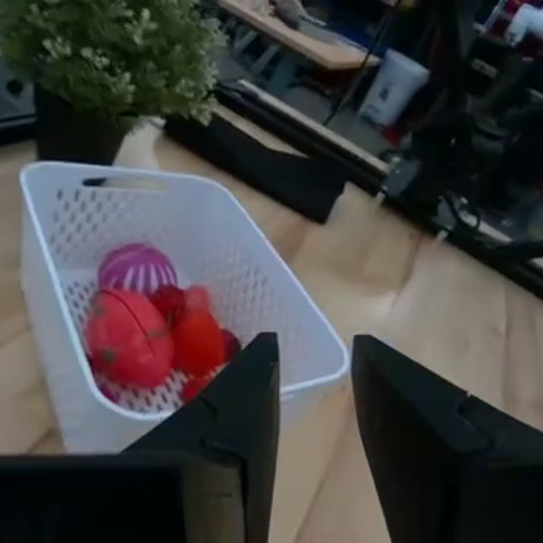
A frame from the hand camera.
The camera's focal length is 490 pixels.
Does the hand's line of travel pass the basket at (257, 287) at a distance of 4 cm or less? Reply YES or NO. NO.
Would moving the gripper 50 cm in its pointing direction leave it still before the basket at (257, 287)? Reply YES or NO. NO.
